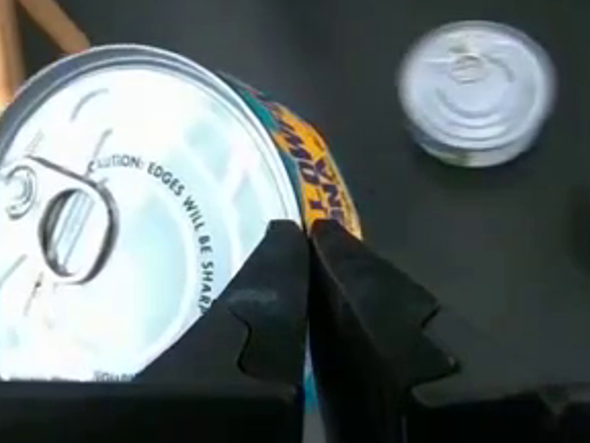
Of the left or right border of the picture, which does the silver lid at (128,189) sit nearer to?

left

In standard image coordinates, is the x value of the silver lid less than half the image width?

yes

